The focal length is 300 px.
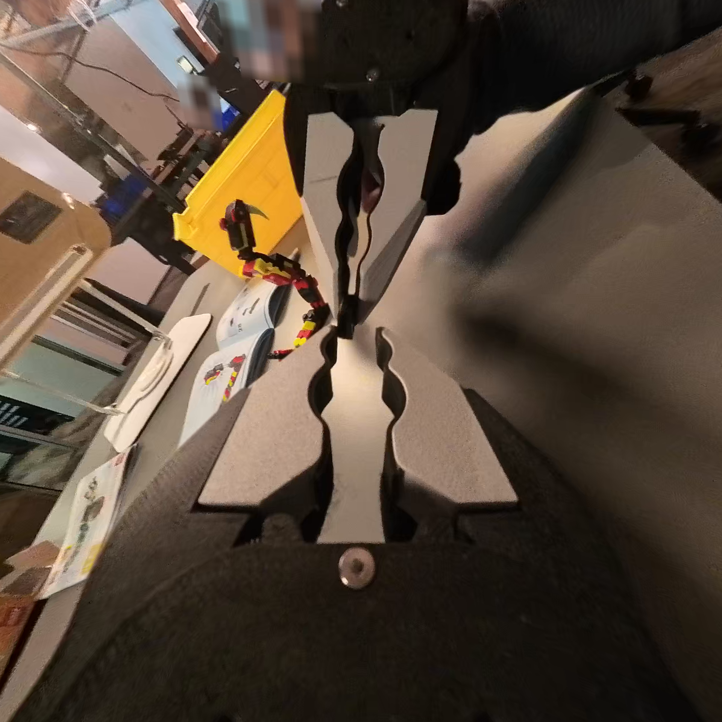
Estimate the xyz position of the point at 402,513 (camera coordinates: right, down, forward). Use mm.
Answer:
(20, 74, 147)

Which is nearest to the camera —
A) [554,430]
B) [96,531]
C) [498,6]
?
[554,430]

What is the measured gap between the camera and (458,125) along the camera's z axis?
0.137 meters

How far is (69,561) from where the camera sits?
323 millimetres

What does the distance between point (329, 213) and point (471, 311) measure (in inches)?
3.93

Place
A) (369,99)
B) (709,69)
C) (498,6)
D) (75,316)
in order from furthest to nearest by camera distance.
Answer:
(75,316), (709,69), (498,6), (369,99)

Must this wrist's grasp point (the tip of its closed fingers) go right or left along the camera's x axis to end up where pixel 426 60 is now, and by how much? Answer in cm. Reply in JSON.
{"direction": "right", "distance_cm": 2.9}

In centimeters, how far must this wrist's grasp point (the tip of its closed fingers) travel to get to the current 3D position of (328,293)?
2.6

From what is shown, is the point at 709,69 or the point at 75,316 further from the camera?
the point at 75,316

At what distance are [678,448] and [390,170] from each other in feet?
0.516

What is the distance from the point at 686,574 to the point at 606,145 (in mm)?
228

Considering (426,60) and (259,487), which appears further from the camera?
(426,60)

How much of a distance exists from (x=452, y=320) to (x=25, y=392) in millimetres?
5093

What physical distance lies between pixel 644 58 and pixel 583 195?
10.0cm

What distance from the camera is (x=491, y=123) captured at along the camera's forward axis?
21.1 centimetres

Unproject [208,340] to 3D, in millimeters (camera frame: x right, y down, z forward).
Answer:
(-214, -28, 426)

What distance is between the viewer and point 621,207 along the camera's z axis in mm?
162

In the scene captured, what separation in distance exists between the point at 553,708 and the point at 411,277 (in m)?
0.226

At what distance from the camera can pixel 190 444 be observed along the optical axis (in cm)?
7.6

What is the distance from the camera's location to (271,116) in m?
0.528

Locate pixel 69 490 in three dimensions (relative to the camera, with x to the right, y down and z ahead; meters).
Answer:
(-0.440, 0.195, 0.456)

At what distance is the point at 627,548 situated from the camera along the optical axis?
0.323 feet

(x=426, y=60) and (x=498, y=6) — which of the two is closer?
(x=426, y=60)

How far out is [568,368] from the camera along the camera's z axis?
0.136 metres

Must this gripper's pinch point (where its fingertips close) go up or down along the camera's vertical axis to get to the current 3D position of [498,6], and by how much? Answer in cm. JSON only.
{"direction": "up", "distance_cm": 19.0}

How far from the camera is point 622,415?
0.117 m

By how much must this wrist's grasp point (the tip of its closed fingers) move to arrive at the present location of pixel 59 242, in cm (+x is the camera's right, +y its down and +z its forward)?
(-40.0, -14.2, 25.0)
